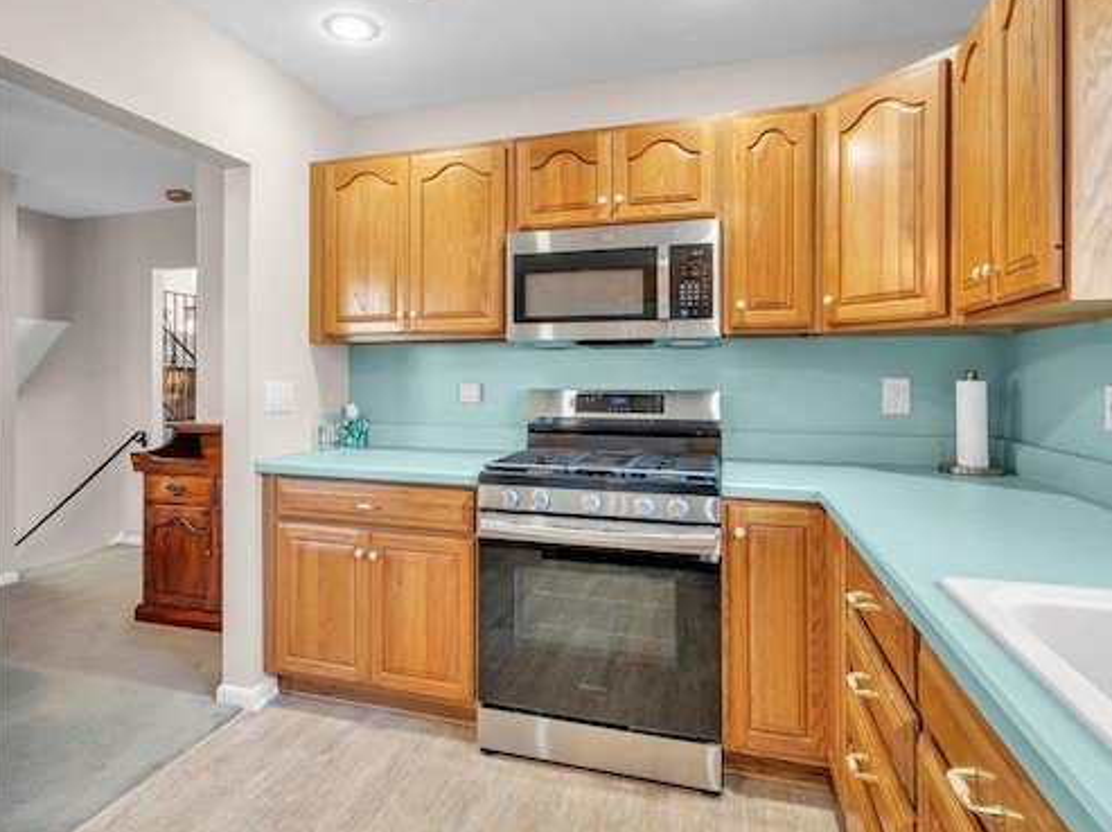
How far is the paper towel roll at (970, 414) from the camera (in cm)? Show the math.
Endpoints: (973, 370), (973, 471)
Real span ≈ 32.6 cm
Apparent span = 471 − 370 = 101 px
Focal length ≈ 660 px
Depth = focal length × real span ÷ apparent span = 660 × 32.6 ÷ 101 = 213.0 cm
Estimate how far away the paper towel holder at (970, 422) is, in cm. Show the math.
Endpoints: (968, 369), (972, 476)
Real span ≈ 35.1 cm
Apparent span = √((972 − 968)² + (476 − 369)²) = 107 px
Depth = focal length × real span ÷ apparent span = 660 × 35.1 ÷ 107 = 216.5 cm
